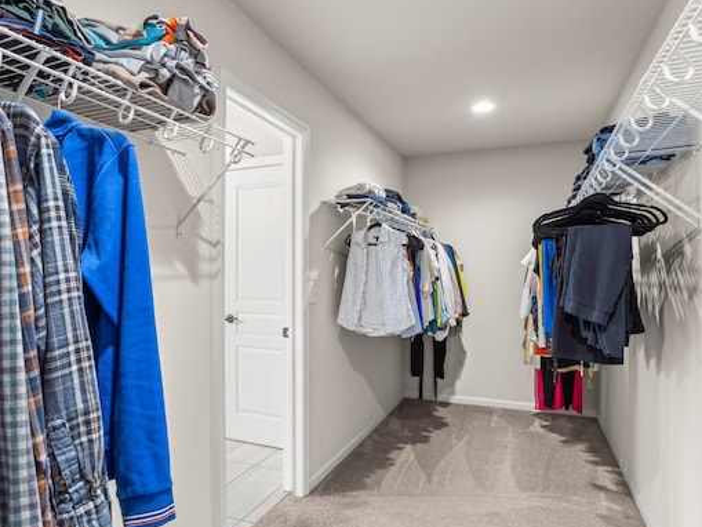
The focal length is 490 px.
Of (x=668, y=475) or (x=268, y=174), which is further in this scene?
(x=268, y=174)

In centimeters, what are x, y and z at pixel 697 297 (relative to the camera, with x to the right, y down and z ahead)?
(125, 12, 181)

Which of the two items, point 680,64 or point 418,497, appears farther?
point 418,497

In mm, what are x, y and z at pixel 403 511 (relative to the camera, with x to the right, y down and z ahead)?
(274, 1309, 2571)

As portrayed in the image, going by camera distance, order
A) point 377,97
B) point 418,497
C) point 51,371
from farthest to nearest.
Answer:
point 377,97, point 418,497, point 51,371

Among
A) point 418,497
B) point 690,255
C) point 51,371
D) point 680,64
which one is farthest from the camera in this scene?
point 418,497

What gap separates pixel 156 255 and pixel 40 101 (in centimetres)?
61

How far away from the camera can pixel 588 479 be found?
2.99m

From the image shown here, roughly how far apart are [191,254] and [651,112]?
5.19 ft

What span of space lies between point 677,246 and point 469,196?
277 cm

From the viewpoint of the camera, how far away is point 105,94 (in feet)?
3.50

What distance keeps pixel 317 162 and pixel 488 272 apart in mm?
2385

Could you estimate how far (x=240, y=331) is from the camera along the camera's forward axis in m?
3.66

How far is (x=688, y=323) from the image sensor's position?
6.20 feet

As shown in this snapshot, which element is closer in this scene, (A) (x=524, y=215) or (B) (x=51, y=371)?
(B) (x=51, y=371)

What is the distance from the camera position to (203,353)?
6.28 feet

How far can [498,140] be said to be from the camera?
4363 mm

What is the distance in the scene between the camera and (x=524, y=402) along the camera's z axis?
179 inches

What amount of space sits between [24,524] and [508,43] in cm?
273

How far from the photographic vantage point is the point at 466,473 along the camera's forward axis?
120 inches

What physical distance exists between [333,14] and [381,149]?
2023 millimetres

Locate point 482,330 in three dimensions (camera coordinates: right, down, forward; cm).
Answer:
(125, 64, 471)

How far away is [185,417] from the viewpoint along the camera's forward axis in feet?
5.97
